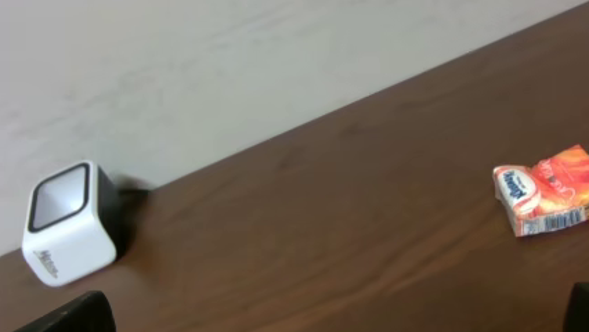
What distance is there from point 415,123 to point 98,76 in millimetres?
394

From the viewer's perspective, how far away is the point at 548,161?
1.059 feet

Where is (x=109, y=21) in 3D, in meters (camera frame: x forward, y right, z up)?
(0.553, -0.219, 0.173)

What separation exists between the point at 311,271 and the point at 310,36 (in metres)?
0.337

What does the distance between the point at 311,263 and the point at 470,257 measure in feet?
0.435

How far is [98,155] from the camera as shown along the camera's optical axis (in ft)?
2.040

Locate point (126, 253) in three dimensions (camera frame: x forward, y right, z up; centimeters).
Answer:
(52.5, -18.9, -10.0)

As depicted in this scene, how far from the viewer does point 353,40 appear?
0.600 m

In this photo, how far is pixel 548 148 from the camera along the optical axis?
383 millimetres

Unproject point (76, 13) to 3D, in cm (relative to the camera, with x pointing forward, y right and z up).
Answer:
(54.5, -25.3, 17.9)

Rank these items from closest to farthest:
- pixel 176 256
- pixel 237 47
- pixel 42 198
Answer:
pixel 176 256 → pixel 42 198 → pixel 237 47

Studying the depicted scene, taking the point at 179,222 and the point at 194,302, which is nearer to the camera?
the point at 194,302

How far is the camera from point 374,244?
0.373 metres

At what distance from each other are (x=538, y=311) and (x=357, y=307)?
4.76 inches

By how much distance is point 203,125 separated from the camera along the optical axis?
2.044 feet

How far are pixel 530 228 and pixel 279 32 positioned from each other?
15.70 inches

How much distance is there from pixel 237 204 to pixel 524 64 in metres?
0.390

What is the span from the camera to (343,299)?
0.334 m

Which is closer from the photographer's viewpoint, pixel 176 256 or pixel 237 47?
pixel 176 256

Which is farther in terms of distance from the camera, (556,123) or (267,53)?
(267,53)

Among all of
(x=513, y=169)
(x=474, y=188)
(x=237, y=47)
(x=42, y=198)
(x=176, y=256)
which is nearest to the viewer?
(x=513, y=169)

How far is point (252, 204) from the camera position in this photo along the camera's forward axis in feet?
1.674

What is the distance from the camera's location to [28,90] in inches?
22.62
